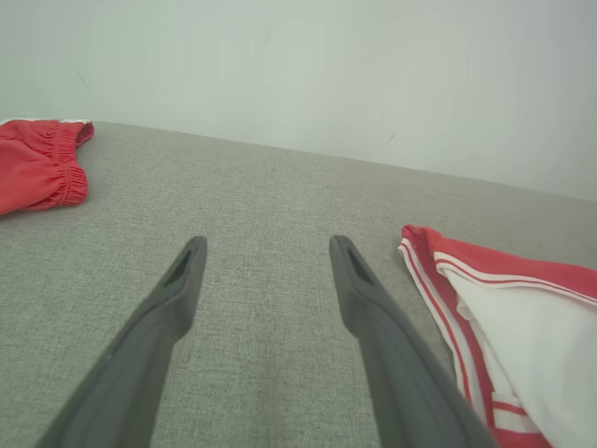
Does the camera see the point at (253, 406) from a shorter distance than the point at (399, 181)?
Yes.
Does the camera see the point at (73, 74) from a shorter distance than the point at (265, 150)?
No.
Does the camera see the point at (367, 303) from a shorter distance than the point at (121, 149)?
Yes.
